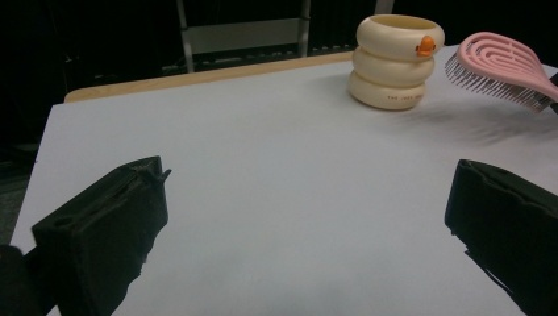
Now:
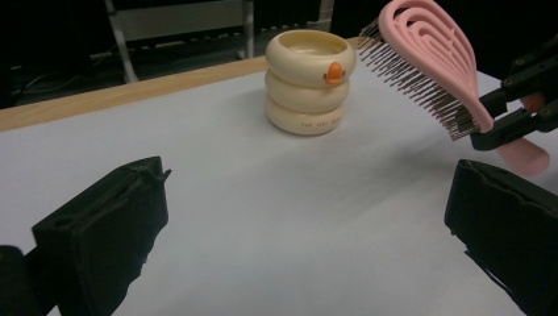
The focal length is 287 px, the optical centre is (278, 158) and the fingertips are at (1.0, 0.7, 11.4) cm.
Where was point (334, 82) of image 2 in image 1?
[426, 54]
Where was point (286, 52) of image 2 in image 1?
[380, 27]
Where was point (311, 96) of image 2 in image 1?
[400, 69]
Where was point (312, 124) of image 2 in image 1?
[398, 97]
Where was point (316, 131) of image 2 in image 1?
[400, 105]
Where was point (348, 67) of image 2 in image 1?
[438, 43]
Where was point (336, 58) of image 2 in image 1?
[427, 33]
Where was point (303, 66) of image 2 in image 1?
[397, 39]
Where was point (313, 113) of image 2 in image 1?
[400, 87]
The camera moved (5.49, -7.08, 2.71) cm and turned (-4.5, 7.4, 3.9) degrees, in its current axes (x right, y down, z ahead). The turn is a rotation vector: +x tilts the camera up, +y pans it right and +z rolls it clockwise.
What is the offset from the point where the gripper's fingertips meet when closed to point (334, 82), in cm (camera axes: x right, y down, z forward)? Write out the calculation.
Same point in image 1: (426, 54)
Lens distortion: small
Corrected for the turn = (426, 54) rotated by (4.5, -7.4, -3.9) degrees = (378, 26)
Parallax in y = 26 − 82 = -56 px
Pixels from centre = 26 − 158 = -132 px
Depth = (focal length × move down − pixels from centre × move ahead) ÷ parallax = (287 × (-7.08) − (-132) × 2.71) ÷ (-56) = (-2031.96 − (-357.72)) ÷ (-56) = -1674.24 ÷ (-56) = 29.9 cm
Right of the camera = (x − centre x) × depth ÷ focal length = (334 − 278) × 29.9 ÷ 287 = 5.8 cm
Down from the camera = (y − centre y) × depth ÷ focal length = (82 − 158) × 29.9 ÷ 287 = -7.9 cm
Offset = (right, down, depth) − fingertips = (5.8, -7.9, 29.9) − (1.0, 0.7, 11.4) = (4.8, -8.6, 18.5) cm
Between the fingers? no
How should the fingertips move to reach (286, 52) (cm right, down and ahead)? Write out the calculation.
Same point in image 1: (380, 27)
Lens distortion: small
Corrected for the turn = (380, 27) rotated by (4.5, -7.4, -3.9) degrees = (333, -2)
Parallax in y = -2 − 52 = -54 px
Pixels from centre = -2 − 158 = -160 px
Depth = (focal length × move down − pixels from centre × move ahead) ÷ parallax = (287 × (-7.08) − (-160) × 2.71) ÷ (-54) = (-2031.96 − (-433.6)) ÷ (-54) = -1598.36 ÷ (-54) = 29.6 cm
Right of the camera = (x − centre x) × depth ÷ focal length = (286 − 278) × 29.6 ÷ 287 = 0.8 cm
Down from the camera = (y − centre y) × depth ÷ focal length = (52 − 158) × 29.6 ÷ 287 = -10.9 cm
Offset = (right, down, depth) − fingertips = (0.8, -10.9, 29.6) − (1.0, 0.7, 11.4) = (-0.2, -11.6, 18.2) cm
Between the fingers? no
